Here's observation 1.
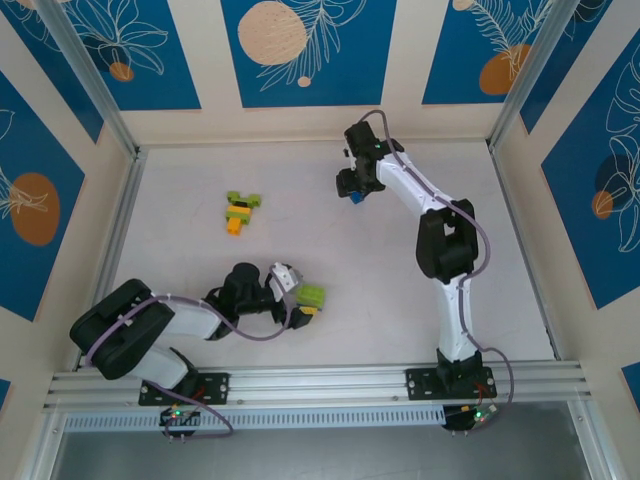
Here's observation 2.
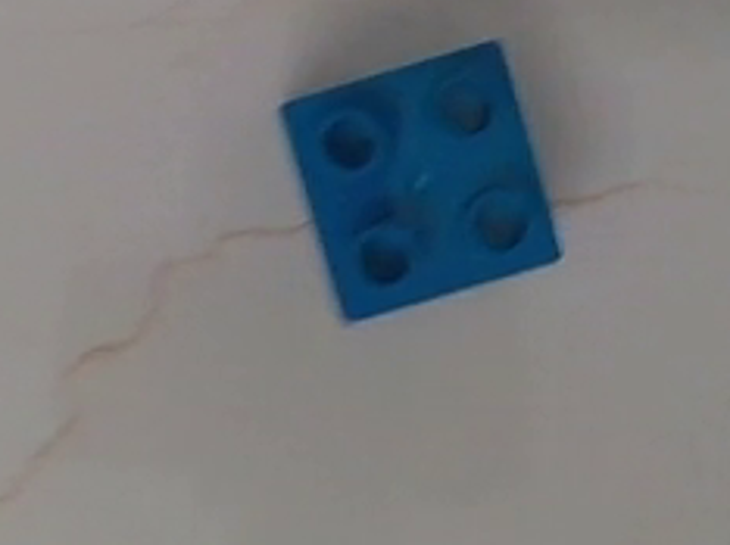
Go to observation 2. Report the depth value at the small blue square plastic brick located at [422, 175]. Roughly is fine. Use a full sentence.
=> The z-distance from the camera to the small blue square plastic brick located at [422, 175] is 6 in.
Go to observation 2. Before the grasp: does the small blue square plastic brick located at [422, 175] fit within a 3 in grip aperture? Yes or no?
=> Yes.
